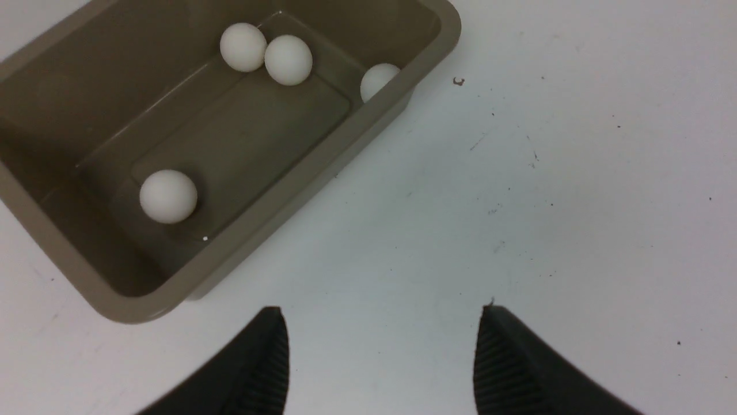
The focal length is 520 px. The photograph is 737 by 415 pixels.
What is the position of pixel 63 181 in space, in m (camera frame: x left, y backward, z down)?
(0.244, -0.414, -0.025)

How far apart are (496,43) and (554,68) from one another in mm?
58

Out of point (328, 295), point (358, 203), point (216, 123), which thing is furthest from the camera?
point (216, 123)

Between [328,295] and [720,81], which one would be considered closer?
[328,295]

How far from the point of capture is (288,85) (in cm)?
45.1

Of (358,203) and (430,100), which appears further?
(430,100)

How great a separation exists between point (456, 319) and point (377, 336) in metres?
0.059

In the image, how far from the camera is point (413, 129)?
450mm

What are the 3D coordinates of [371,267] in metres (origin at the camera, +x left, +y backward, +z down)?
(0.000, -0.396, 0.041)

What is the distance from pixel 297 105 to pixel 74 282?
235mm

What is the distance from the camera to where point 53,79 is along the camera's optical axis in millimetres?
379

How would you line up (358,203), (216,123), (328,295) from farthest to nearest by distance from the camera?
(216,123)
(358,203)
(328,295)

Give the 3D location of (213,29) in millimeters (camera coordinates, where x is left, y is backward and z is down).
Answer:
(140, -464, -164)

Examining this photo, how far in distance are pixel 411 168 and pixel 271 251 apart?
0.133 metres

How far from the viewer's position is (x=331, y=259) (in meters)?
0.400

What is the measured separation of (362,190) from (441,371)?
15.4cm

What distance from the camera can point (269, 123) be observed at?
454 mm

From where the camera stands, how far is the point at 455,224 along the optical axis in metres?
0.410

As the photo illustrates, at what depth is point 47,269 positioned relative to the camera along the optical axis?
15.91 inches

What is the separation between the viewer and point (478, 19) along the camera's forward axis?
0.502 m

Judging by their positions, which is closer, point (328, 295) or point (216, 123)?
point (328, 295)

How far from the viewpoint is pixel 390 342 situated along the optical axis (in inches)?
14.61

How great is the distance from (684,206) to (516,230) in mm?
134
